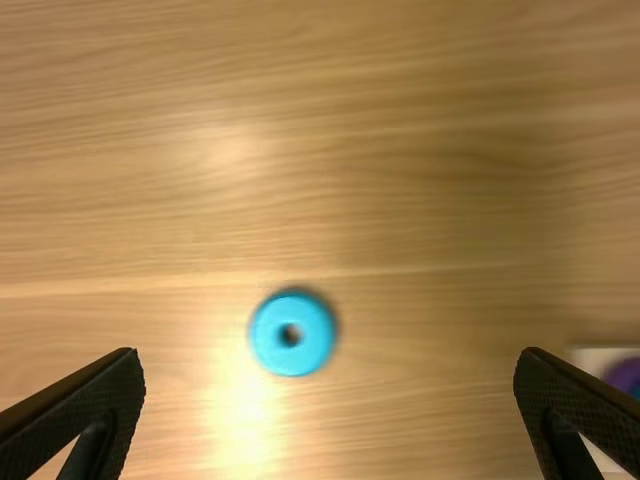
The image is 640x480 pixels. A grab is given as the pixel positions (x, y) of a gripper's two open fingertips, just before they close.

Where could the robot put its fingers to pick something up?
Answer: [[247, 303], [342, 359]]

